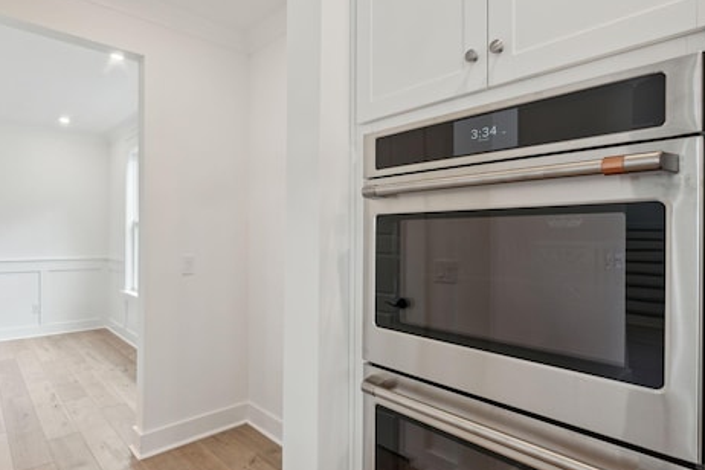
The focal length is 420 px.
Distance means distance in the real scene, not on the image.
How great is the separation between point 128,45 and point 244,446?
2459 millimetres

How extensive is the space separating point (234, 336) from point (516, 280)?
223cm

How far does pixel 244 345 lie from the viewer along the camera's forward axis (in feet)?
9.36

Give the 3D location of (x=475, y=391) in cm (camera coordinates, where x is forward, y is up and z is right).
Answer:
(104, -37, 29)

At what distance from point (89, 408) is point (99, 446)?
66cm

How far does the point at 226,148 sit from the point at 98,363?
9.05ft

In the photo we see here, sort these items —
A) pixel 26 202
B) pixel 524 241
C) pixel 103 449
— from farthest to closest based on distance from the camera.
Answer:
1. pixel 26 202
2. pixel 103 449
3. pixel 524 241

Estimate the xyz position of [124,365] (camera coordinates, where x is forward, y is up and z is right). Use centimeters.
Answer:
(392, -128, -224)

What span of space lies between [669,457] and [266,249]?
227cm

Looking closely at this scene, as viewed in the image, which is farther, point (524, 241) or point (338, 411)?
point (338, 411)

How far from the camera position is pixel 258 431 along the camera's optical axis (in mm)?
2720

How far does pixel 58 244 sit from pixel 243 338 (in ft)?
12.8

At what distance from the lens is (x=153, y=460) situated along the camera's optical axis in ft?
7.53

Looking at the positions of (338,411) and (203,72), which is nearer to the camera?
(338,411)

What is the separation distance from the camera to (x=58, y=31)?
2.01 metres

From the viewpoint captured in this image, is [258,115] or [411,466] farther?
[258,115]

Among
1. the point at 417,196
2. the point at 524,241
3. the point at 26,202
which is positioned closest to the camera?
the point at 524,241

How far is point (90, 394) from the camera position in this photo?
3.16 metres

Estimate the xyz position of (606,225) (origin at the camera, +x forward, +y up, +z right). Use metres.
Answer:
(0.86, 0.02, 0.48)

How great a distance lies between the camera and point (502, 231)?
39.3 inches

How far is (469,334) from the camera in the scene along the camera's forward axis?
41.7 inches

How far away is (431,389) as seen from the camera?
3.73 feet

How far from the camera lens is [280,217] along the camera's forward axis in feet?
8.65
